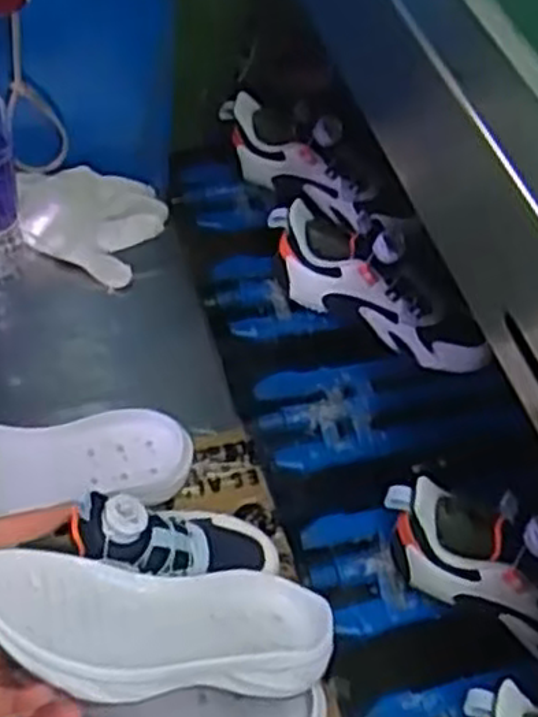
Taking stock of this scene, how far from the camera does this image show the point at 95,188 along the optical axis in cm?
80.5

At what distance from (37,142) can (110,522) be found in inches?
14.51

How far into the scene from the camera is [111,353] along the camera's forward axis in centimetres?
77.7

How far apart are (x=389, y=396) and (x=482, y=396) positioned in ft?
0.275

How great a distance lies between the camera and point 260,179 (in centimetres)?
90.2

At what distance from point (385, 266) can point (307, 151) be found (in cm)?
15.4

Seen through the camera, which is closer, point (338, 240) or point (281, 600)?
point (281, 600)

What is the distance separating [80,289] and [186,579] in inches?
12.34

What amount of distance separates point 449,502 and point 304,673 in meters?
0.171

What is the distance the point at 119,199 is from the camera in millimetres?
807

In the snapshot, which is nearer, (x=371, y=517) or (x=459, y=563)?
(x=459, y=563)

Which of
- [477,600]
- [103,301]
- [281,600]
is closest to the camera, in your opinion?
[281,600]

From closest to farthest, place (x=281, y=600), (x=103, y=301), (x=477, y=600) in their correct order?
(x=281, y=600) < (x=477, y=600) < (x=103, y=301)

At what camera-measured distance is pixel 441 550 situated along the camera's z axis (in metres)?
0.655

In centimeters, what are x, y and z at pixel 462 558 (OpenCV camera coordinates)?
(13.5, 14.0, 64.9)

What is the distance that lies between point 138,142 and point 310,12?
19.7 cm

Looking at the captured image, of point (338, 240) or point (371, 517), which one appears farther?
point (338, 240)

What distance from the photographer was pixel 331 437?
778mm

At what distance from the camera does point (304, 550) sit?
716 mm

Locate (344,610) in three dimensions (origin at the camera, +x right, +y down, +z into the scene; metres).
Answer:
(0.056, 0.188, 0.694)

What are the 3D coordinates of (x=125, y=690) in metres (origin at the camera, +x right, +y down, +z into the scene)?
(-0.079, 0.181, 0.510)

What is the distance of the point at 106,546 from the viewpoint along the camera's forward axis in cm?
57.4

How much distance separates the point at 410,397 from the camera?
81.4cm
